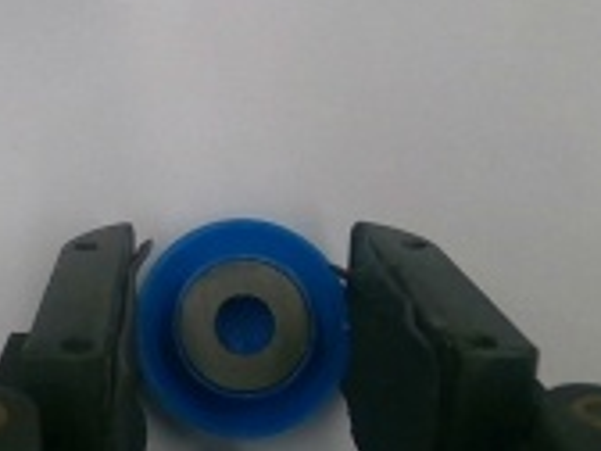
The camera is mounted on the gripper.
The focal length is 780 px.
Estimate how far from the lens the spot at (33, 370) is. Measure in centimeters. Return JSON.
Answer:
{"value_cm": 6}
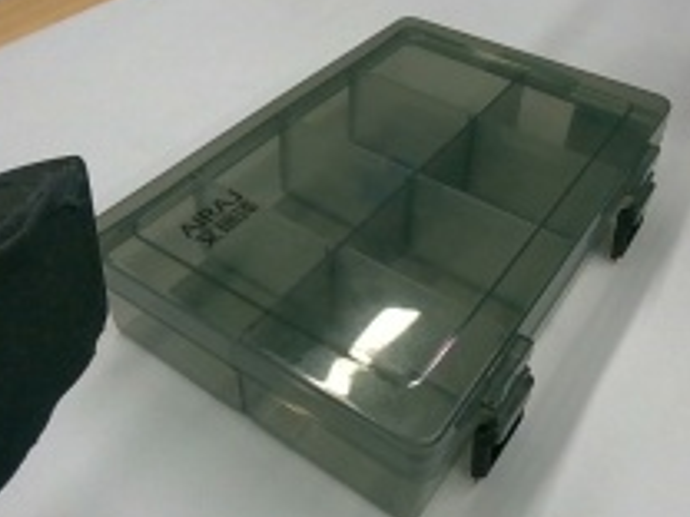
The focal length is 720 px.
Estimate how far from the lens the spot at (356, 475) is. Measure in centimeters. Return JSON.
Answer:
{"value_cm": 21}
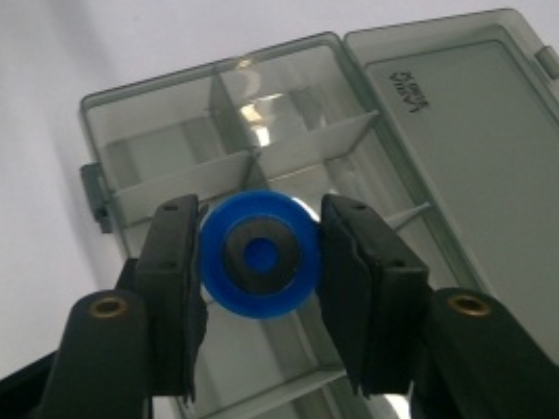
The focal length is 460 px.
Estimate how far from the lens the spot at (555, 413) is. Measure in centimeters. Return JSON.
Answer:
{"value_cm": 5}
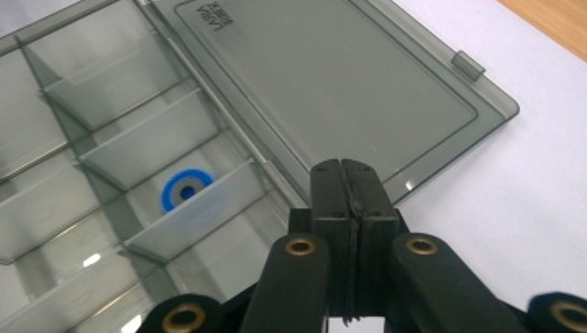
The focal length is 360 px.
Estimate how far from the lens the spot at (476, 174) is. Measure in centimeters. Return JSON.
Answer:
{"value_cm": 19}
